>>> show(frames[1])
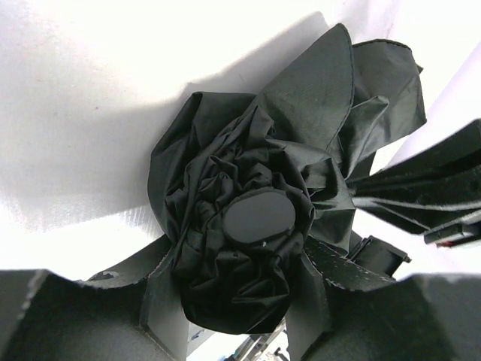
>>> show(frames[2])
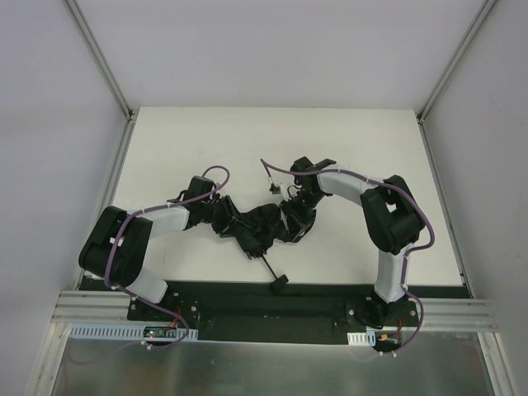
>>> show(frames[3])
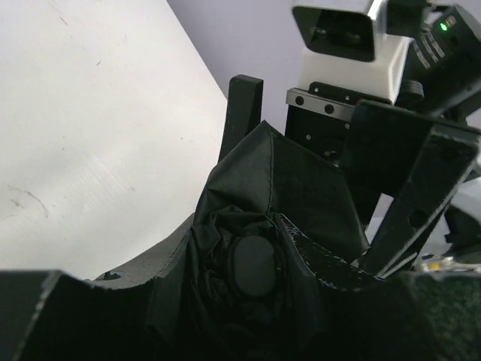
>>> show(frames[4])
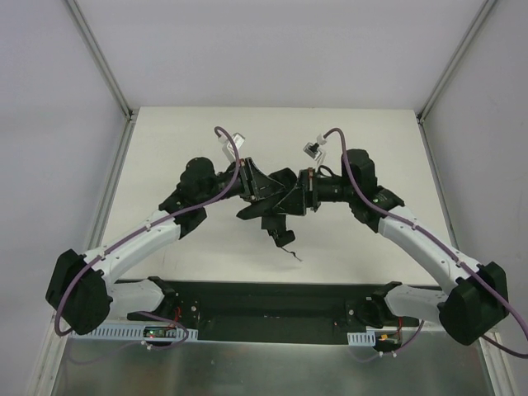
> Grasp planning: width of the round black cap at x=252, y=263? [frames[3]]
Roughly 1.5 centimeters.
